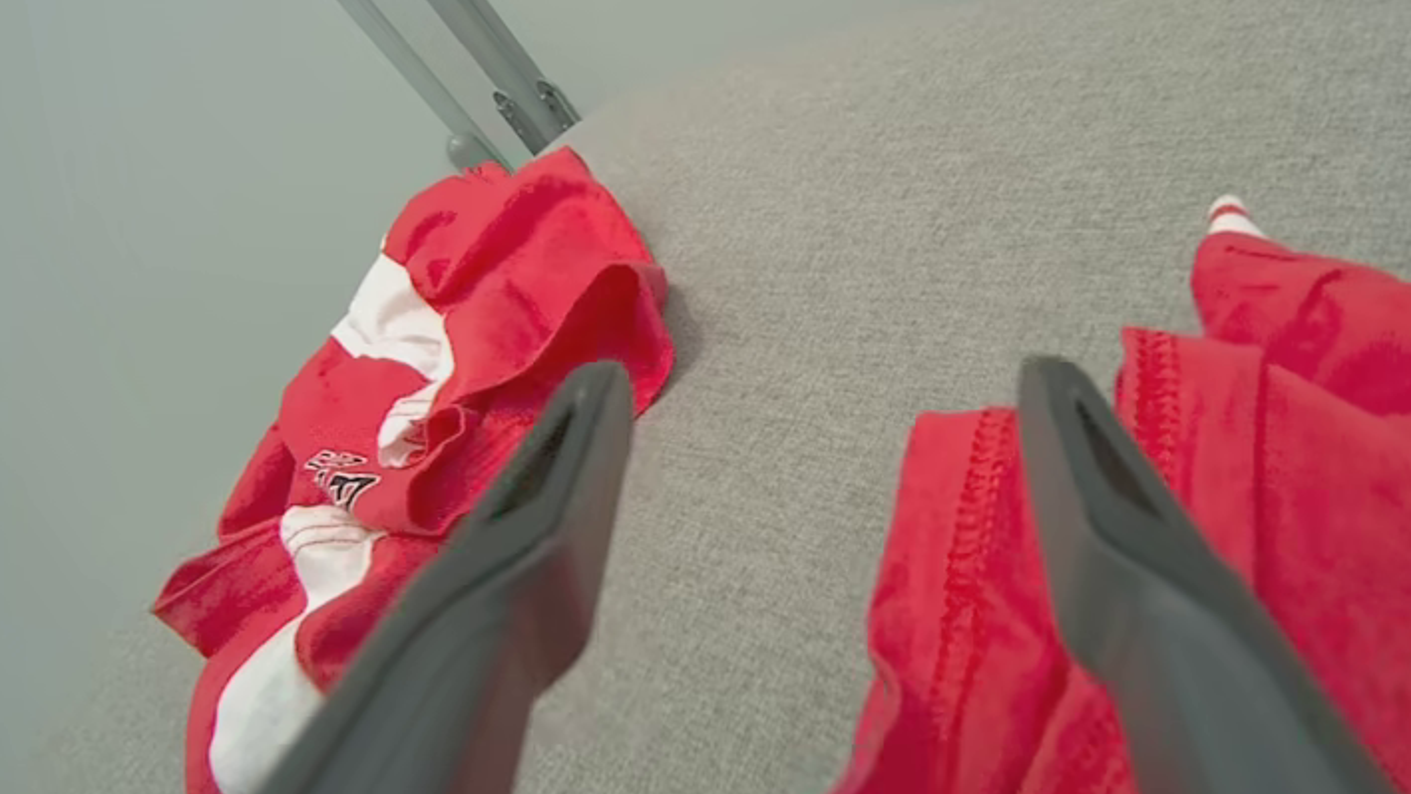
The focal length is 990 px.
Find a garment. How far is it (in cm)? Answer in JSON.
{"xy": [510, 291], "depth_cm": 33.7}
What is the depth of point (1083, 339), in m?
0.228
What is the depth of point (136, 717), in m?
0.359
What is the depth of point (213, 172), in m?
0.949
